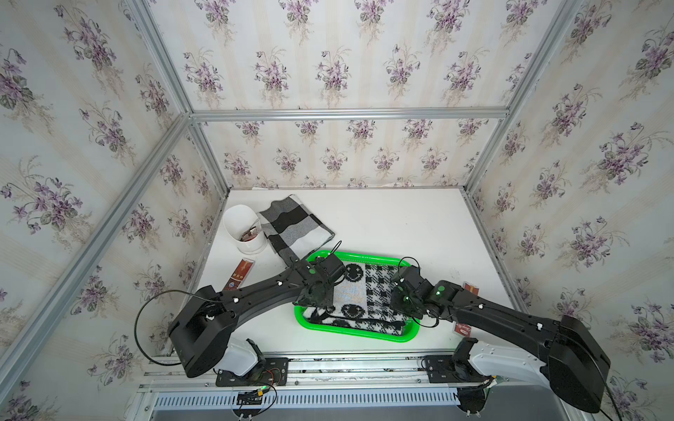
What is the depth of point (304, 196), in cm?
120.4
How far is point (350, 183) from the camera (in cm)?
125.6
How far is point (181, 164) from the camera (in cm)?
93.5
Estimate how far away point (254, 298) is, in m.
0.48
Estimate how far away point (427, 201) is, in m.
1.20
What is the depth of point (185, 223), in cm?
97.0
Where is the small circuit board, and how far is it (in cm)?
(248, 396), 72.0 cm
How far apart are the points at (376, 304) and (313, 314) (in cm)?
20.1
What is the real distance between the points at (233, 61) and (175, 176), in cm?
44.5
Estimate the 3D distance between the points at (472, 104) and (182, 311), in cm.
110.8
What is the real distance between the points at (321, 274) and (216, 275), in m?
0.53
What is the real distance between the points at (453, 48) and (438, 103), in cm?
18.5
